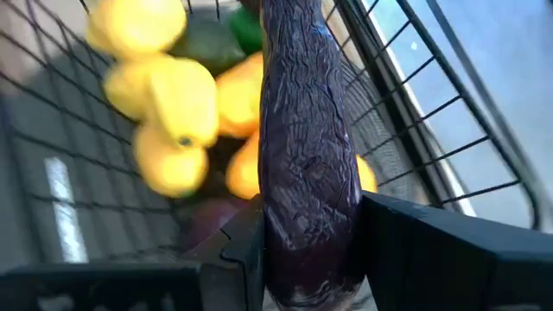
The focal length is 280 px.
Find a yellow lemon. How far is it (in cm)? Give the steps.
Location: (171, 165)
Endpoints: (133, 148), (202, 180)
Size in pixels = √((202 - 133)² + (180 - 148)²) = 76 px
True size ≈ 5.5 cm
Depth = focal length × true size / size in pixels = 280 × 5.5 / 76 = 20.3 cm
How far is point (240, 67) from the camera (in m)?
0.230
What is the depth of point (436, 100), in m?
0.315
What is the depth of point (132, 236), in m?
0.217
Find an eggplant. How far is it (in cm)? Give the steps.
Location: (309, 188)
Endpoints: (259, 157), (353, 152)
Size in pixels = √((353 - 259)² + (157 - 152)²) = 94 px
True size ≈ 3.1 cm
Depth = focal length × true size / size in pixels = 280 × 3.1 / 94 = 9.2 cm
